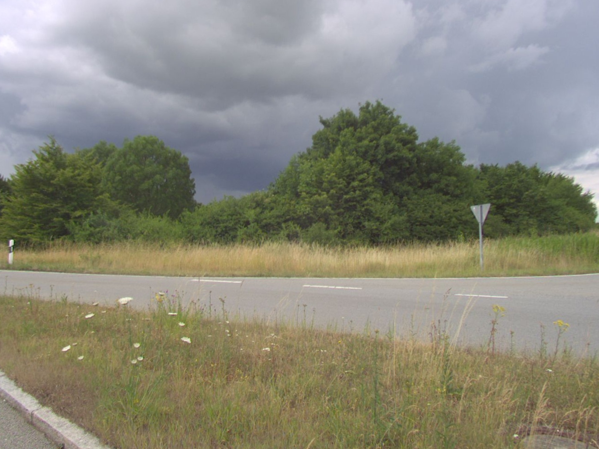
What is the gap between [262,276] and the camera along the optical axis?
1390 centimetres

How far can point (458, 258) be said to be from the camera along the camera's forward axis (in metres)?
19.1

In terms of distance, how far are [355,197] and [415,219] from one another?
12.4 ft

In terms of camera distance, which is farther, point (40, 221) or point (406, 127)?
point (406, 127)

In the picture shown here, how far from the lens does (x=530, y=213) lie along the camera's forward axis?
115ft

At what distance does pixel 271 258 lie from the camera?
54.9 feet

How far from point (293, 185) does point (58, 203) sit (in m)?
13.8

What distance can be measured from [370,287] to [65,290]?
7162mm

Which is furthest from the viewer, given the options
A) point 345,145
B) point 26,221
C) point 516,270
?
point 345,145

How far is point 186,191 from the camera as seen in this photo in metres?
33.3

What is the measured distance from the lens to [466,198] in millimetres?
30621

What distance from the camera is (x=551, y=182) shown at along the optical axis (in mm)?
39698

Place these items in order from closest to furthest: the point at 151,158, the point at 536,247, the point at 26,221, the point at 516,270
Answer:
the point at 516,270 → the point at 536,247 → the point at 26,221 → the point at 151,158

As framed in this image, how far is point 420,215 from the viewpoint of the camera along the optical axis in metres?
28.1

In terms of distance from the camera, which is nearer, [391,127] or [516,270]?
[516,270]

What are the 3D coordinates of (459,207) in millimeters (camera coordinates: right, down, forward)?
(9708, -1027, 29458)

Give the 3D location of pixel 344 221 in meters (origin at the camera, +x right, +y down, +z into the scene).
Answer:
(2.58, -0.14, 27.41)

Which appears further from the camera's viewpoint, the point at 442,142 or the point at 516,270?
the point at 442,142

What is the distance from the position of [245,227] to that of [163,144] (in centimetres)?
1083

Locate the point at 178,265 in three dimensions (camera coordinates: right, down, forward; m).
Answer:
(-4.65, 1.51, 17.15)

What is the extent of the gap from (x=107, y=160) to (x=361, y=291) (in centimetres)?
2782

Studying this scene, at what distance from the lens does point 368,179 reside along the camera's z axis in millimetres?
28139

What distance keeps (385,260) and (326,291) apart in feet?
27.3
